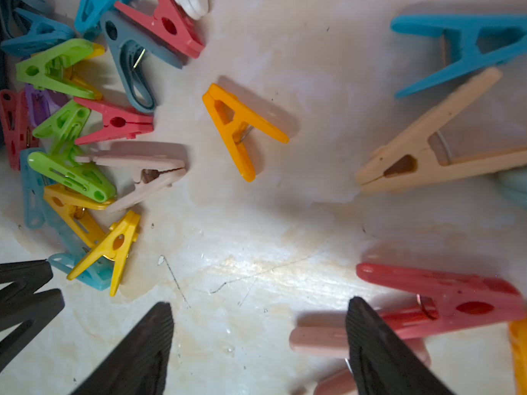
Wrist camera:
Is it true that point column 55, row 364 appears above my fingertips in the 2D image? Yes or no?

No

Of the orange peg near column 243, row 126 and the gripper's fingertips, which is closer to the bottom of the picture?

The gripper's fingertips

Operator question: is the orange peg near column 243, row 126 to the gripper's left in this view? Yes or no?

Yes

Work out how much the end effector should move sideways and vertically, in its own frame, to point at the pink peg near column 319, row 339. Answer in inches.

Right 1.1 in, down 1.5 in

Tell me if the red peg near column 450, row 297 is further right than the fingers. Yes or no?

Yes

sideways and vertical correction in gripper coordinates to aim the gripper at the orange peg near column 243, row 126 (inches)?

Left 0.4 in, up 1.9 in

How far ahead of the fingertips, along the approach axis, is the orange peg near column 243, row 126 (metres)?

0.066 m

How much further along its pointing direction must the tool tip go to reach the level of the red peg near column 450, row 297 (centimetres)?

0.9 cm

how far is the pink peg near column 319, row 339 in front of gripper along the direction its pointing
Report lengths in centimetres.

1.8 cm

